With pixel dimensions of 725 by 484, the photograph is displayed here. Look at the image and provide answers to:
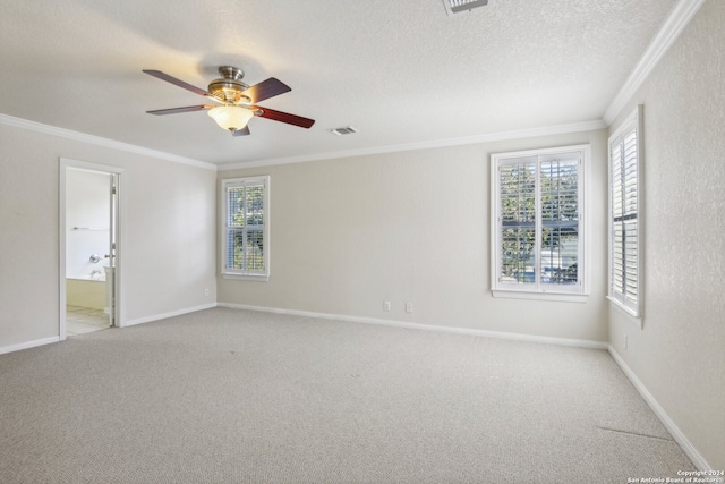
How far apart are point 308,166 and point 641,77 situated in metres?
4.25

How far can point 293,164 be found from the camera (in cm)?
599

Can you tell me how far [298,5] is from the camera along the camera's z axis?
83.2 inches

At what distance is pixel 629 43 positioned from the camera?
8.27 feet

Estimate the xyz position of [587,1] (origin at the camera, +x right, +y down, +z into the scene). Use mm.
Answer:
(1269, -1356, 2092)

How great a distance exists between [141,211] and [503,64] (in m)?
5.11

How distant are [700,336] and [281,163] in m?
5.46

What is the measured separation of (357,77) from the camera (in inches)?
120

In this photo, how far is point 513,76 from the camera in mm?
3020

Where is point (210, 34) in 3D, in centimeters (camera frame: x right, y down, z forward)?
(-98, -134, 239)

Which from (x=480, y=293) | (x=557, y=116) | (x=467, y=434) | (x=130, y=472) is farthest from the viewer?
(x=480, y=293)

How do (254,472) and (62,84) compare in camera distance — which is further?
(62,84)

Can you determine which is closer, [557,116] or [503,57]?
[503,57]

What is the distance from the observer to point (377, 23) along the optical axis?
7.54 ft

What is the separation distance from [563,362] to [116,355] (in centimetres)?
466

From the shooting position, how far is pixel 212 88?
2836 millimetres

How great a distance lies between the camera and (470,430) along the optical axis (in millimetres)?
2414

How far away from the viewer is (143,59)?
271 centimetres

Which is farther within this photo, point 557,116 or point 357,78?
point 557,116

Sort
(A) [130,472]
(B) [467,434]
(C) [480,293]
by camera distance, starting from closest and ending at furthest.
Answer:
(A) [130,472], (B) [467,434], (C) [480,293]

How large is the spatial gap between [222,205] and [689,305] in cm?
633

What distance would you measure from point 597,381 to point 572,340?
1113mm

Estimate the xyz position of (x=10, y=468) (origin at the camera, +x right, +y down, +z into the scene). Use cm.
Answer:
(-190, 123, 201)
